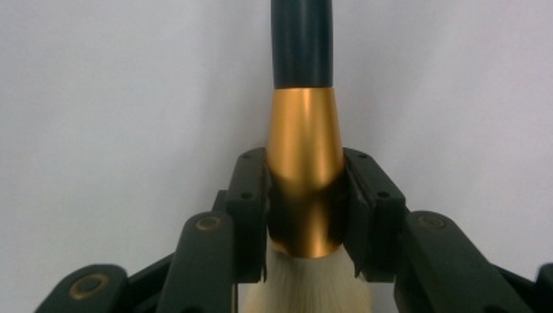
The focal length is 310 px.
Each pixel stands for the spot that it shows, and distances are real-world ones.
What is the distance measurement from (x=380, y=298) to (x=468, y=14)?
12.0cm

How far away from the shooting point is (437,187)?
0.444ft

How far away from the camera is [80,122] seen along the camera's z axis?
10.7 centimetres

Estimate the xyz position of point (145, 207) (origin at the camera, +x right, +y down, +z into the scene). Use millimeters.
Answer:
(-50, 19, 117)

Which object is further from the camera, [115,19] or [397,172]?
[397,172]

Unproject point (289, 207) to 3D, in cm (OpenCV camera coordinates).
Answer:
(0.3, 1.3, 7.6)

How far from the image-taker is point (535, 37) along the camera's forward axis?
12.9 centimetres

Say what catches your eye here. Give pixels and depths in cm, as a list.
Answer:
- gold collar (304, 176): 7.5 cm

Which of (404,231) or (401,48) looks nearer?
(404,231)

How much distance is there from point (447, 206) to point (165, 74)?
0.427 feet

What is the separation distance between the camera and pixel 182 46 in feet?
0.354

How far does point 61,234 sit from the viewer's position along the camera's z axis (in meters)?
0.113

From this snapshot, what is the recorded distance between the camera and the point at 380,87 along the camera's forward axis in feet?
0.402

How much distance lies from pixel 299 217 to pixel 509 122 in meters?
0.117

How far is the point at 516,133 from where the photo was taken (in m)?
0.136

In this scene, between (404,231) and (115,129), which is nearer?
(404,231)

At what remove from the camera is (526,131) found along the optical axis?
137 mm

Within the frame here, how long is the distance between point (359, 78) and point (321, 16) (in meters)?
0.053
